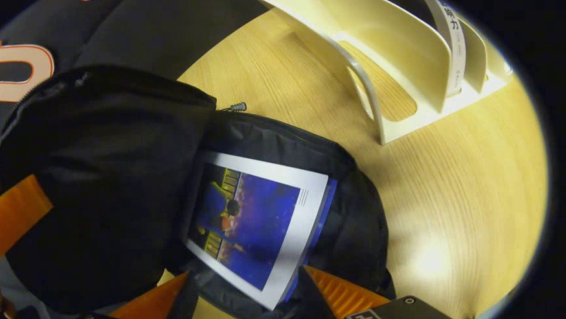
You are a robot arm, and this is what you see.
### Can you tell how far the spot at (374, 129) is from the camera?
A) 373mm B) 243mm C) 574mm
B

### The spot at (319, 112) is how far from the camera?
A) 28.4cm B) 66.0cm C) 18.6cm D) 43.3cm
A

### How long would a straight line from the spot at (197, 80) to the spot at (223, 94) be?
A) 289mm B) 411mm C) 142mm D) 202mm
C

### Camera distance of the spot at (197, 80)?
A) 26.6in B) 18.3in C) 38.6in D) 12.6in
B

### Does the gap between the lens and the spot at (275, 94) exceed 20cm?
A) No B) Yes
B

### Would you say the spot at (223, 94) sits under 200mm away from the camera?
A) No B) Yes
A

